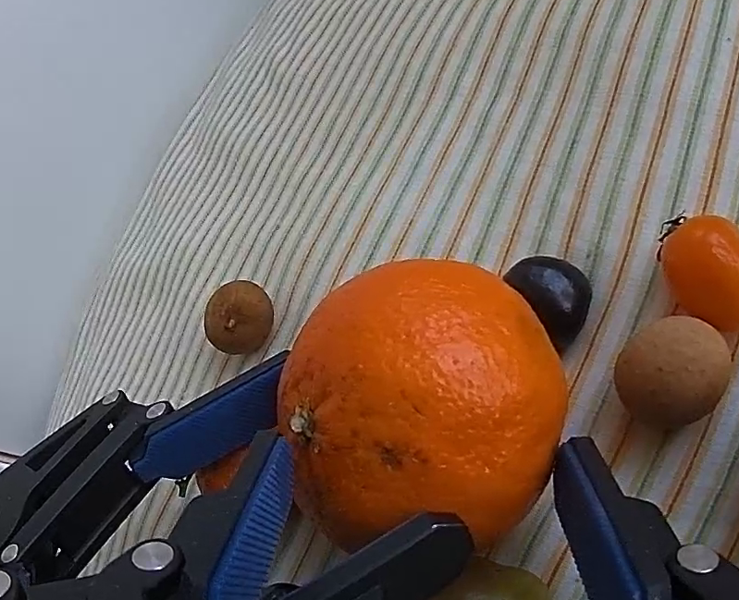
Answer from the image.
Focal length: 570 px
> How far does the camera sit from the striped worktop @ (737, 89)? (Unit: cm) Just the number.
12.5
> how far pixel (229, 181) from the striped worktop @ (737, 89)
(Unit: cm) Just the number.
20.2
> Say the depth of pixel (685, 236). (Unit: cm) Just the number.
10.6
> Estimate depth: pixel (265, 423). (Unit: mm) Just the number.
151
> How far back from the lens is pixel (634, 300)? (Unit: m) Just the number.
0.126
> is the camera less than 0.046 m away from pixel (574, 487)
No.
